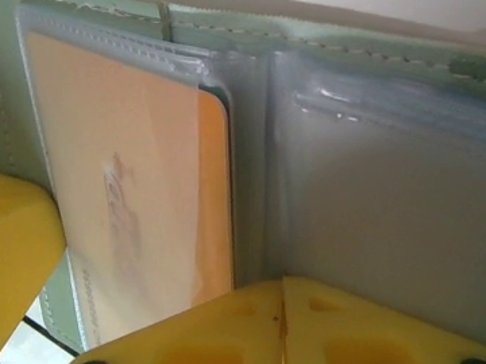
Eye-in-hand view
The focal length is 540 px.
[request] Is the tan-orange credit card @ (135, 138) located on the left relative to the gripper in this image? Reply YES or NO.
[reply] YES
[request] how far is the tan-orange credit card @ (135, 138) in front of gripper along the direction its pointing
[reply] 0.6 in
